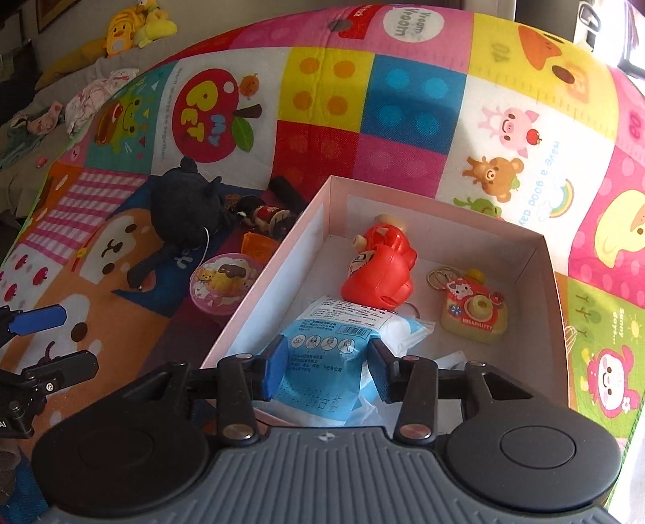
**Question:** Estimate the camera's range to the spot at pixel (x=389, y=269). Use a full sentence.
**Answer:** Relative to the camera, the spot at pixel (x=389, y=269) sits at a depth of 20.1 centimetres.

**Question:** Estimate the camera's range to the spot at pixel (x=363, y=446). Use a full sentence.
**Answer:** Relative to the camera, the spot at pixel (x=363, y=446) sits at a depth of 5.2 centimetres.

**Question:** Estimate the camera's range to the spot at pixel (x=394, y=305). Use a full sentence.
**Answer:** Relative to the camera, the spot at pixel (x=394, y=305) sits at a depth of 20.2 centimetres.

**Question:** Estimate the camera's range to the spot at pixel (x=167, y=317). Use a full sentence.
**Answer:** Relative to the camera, the spot at pixel (x=167, y=317) sits at a depth of 23.0 centimetres.

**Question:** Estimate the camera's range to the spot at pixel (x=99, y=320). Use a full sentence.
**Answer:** Relative to the camera, the spot at pixel (x=99, y=320) sits at a depth of 22.2 centimetres.

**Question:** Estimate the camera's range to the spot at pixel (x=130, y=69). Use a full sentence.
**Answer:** Relative to the camera, the spot at pixel (x=130, y=69) sits at a depth of 82.3 centimetres.

